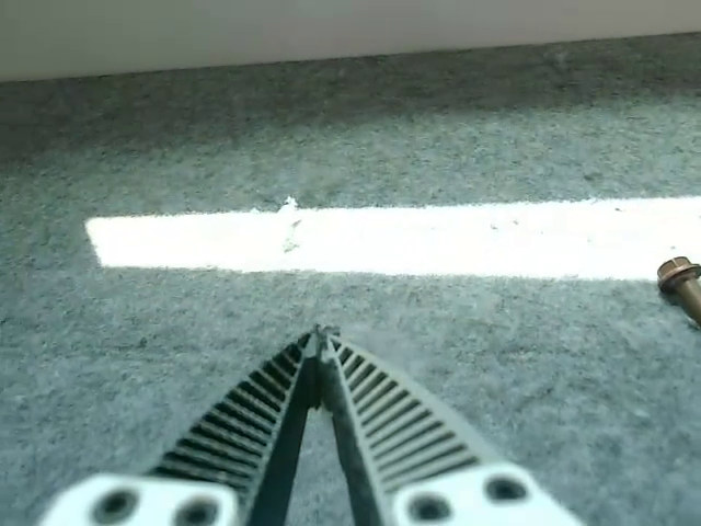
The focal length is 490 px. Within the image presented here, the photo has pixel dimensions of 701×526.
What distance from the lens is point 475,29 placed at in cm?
41.1

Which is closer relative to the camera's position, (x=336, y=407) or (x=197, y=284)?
(x=336, y=407)

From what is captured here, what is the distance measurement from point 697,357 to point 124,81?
472 mm

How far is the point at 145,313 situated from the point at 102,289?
0.036 m

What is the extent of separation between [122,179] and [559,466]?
0.321 m

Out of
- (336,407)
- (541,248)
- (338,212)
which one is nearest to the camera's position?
(336,407)

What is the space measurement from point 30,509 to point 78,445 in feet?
0.097

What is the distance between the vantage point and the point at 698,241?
26.0cm

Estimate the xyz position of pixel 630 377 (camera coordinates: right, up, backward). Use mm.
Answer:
(121, -49, -215)

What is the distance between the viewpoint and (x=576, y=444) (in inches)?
7.85

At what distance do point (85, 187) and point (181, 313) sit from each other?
5.93 inches

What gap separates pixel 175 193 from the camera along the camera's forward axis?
0.333 m

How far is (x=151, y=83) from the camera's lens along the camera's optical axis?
439mm

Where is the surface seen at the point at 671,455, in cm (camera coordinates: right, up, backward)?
(12.6, -7.5, -19.3)

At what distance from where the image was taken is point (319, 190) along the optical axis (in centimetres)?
32.0

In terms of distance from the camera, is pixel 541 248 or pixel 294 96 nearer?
pixel 541 248

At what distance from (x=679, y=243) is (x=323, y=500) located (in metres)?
0.221

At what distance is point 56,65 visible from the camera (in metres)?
0.458

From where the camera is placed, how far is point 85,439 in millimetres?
223

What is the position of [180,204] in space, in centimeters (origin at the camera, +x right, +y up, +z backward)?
(-11.2, 3.9, -32.6)

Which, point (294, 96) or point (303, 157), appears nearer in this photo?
point (303, 157)

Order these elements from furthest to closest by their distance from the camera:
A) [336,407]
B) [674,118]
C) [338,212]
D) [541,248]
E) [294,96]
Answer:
[294,96], [674,118], [338,212], [541,248], [336,407]

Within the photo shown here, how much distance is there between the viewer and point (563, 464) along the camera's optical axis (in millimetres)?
195
